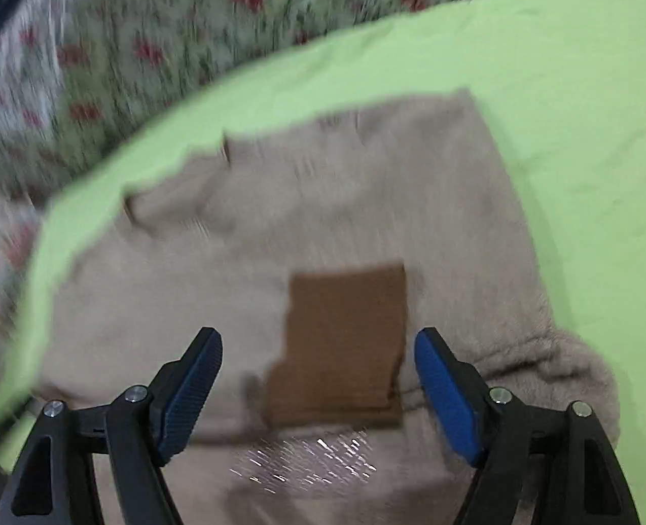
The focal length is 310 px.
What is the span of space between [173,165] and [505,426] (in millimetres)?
302

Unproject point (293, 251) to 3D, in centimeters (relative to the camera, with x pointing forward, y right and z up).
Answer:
(17.4, -1.6, 0.6)

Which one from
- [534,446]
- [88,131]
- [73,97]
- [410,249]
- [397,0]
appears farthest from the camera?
[88,131]

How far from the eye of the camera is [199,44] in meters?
0.30

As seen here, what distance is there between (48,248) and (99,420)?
43.6 cm

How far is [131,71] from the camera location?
12.35 inches

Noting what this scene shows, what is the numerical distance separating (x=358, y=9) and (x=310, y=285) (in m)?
0.33

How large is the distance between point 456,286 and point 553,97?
5.28 inches

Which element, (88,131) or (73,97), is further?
(88,131)

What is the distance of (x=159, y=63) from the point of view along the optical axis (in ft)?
1.03

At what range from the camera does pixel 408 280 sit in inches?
5.58

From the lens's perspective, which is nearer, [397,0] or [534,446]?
[534,446]

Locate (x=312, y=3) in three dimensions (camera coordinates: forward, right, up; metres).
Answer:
(0.275, -0.011, 0.300)

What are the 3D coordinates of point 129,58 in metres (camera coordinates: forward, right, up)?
(0.296, -0.260, 0.273)

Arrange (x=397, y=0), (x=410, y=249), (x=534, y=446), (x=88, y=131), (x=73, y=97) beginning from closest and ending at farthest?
1. (x=534, y=446)
2. (x=410, y=249)
3. (x=397, y=0)
4. (x=73, y=97)
5. (x=88, y=131)

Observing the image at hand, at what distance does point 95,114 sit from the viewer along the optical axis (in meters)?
0.35

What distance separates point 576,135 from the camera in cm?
11.5

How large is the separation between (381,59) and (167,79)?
297mm

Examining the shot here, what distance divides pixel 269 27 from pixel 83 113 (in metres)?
0.31

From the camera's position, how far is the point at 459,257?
13.7 centimetres

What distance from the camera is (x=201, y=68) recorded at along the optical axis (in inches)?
13.15

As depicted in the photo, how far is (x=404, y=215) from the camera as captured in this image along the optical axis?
0.521 ft

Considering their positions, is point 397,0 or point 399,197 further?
point 397,0
